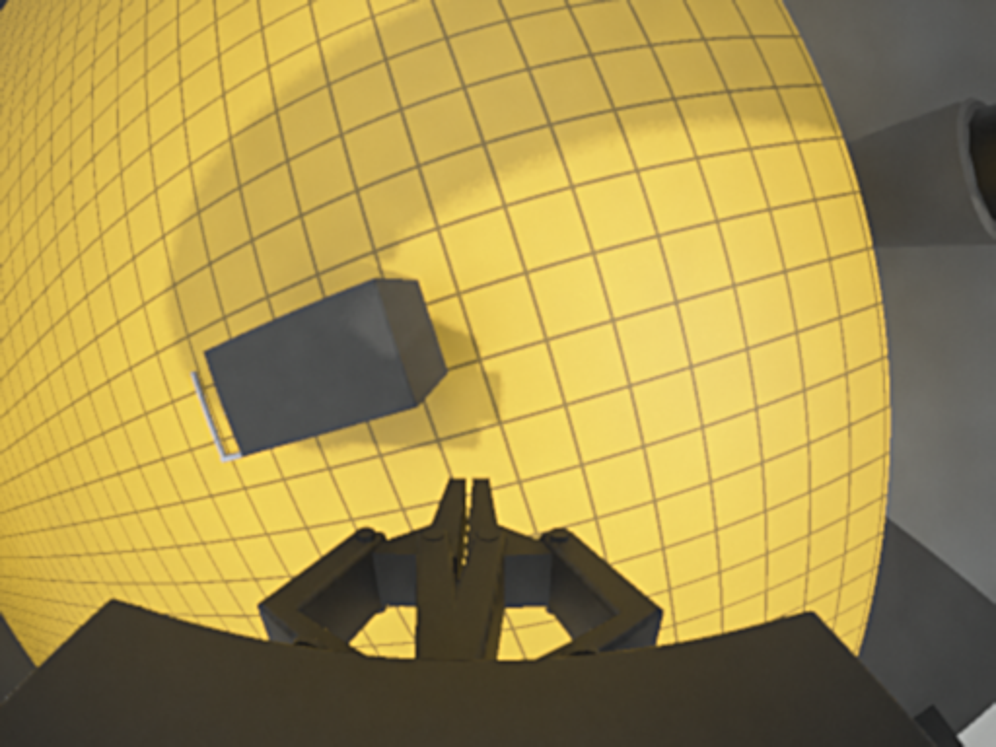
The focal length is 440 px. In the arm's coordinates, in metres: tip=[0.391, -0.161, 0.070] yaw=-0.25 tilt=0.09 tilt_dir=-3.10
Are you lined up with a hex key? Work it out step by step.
Hex key: pixel (211, 423)
Going straight down, the gripper lands at: (485, 439)
Gap right in the picture ≈ -0.137 m
Gap up in the picture ≈ 0.003 m
Picture right, in the arm's axes = (cos(yaw), sin(yaw)) = (cos(-0.25), sin(-0.25)) = (0.969, -0.247)
Picture up, in the arm's axes = (-sin(yaw), cos(yaw)) = (0.247, 0.969)
Move = gap right * picture right + gap up * picture up = -0.137 * (0.969, -0.247) + 0.003 * (0.247, 0.969) = (-0.132, 0.037) m
Goal = tip + move = (0.391, -0.161) + (-0.132, 0.037) = (0.259, -0.124) m
Distance to move = sqrt((-0.132)^2 + 0.037^2) = 0.137 m
Lined up (within 0.02 m)? 0.137 >= 0.02, so no
